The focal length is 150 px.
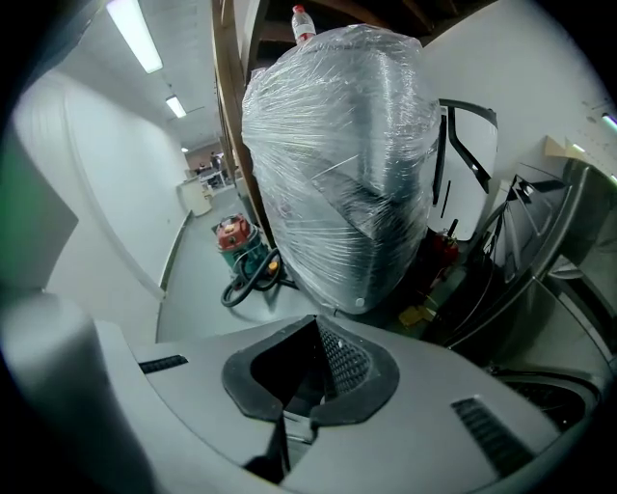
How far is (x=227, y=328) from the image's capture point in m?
0.76

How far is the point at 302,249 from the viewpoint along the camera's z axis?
0.51m

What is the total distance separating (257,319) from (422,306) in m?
0.95

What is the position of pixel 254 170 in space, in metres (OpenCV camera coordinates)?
(-0.247, -0.322, 0.560)

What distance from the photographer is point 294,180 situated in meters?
0.37

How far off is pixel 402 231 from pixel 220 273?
1.35 m

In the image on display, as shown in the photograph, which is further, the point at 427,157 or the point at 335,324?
the point at 427,157

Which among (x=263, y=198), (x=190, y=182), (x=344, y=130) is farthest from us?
(x=190, y=182)

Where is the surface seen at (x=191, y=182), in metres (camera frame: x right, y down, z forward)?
(-2.389, -1.232, 2.249)

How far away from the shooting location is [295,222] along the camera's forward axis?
0.46 m

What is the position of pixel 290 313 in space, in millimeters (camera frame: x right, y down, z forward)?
(-128, 395, 799)

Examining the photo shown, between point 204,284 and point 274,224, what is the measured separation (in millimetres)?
967

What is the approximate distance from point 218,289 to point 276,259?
0.55 meters

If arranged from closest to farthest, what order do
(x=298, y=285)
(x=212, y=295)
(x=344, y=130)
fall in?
(x=344, y=130)
(x=298, y=285)
(x=212, y=295)

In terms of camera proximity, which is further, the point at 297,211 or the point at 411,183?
the point at 297,211

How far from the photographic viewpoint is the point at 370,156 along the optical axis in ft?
0.78

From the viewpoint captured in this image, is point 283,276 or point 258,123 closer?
point 258,123

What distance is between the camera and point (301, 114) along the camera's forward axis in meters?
0.25

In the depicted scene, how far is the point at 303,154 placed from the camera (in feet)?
1.00

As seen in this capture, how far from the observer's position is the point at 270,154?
392mm

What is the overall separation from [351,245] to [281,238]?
0.39m

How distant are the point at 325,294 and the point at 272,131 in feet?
1.89

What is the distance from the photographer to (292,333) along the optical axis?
8.1 centimetres
